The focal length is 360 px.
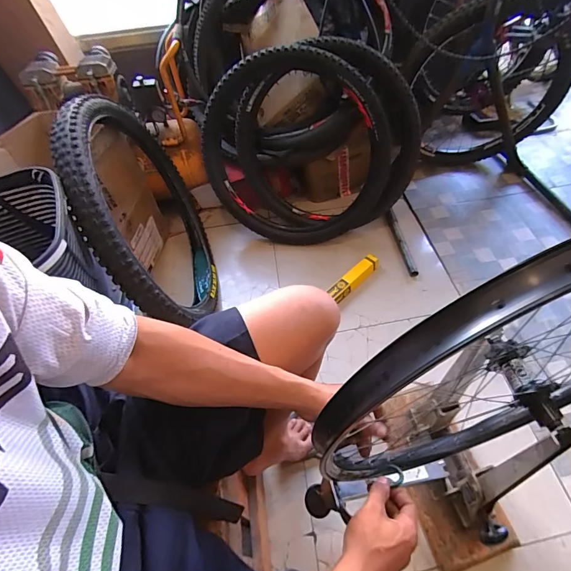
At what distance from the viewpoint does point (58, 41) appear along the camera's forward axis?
1.262m

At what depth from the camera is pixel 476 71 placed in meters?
1.229

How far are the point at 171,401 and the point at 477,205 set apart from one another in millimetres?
1431

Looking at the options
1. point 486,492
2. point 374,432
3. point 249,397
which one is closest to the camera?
point 249,397

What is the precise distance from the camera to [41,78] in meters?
1.179

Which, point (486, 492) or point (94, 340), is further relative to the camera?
point (486, 492)

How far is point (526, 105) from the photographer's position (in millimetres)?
1716

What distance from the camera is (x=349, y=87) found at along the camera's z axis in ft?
3.472

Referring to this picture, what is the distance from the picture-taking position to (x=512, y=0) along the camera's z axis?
3.154 feet

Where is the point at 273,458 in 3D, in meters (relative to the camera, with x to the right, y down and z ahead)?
(-0.018, 0.372, 0.808)

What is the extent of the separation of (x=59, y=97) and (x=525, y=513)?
1.762m

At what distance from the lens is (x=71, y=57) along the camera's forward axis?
1.305 meters

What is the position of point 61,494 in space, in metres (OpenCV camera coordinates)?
(-0.170, 0.160, 0.310)

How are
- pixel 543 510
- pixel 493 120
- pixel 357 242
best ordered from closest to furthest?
pixel 543 510 < pixel 357 242 < pixel 493 120

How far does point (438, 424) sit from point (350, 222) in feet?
2.659

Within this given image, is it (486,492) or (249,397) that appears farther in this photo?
(486,492)

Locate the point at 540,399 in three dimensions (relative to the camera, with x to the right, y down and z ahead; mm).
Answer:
(328, 144, 430)

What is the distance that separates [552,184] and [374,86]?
39.89 inches

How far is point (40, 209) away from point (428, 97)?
145.4 centimetres

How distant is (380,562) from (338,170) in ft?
4.108

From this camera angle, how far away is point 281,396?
47.9 centimetres

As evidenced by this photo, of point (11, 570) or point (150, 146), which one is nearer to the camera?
point (11, 570)

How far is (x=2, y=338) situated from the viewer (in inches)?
10.46
